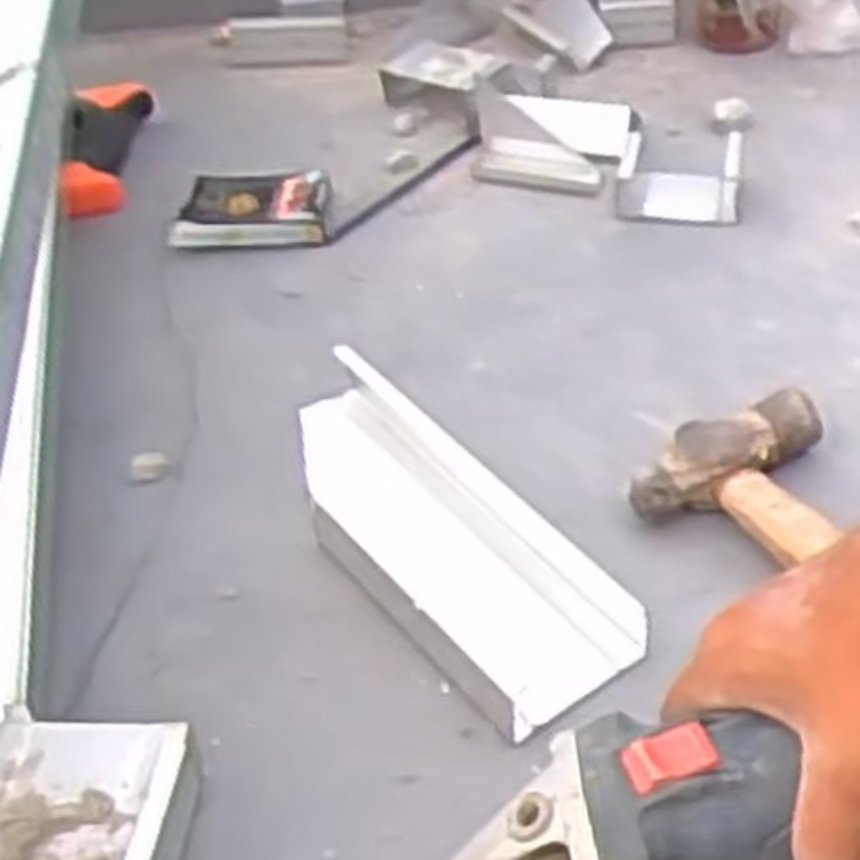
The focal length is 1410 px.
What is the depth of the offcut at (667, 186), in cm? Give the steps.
Edges: (614, 179), (740, 179)
True span ~ 7.9 cm
Span in pixels = 740 - 614 = 126 px
Distance from the camera = focal length * true span / span in pixels = 1410 * 7.9 / 126 = 88.4 cm
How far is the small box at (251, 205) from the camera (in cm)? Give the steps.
Edges: (177, 213), (329, 209)
True span ~ 9.3 cm
Span in pixels = sqrt((329 - 177)**2 + (213 - 209)**2) = 152 px
Distance from the camera = focal length * true span / span in pixels = 1410 * 9.3 / 152 = 86.3 cm
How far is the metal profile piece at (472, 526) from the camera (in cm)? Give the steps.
Edges: (333, 347), (643, 660)
True span ~ 20.9 cm
Span in pixels = sqrt((643 - 333)**2 + (660 - 347)**2) = 441 px
Distance from the camera = focal length * true span / span in pixels = 1410 * 20.9 / 441 = 66.8 cm
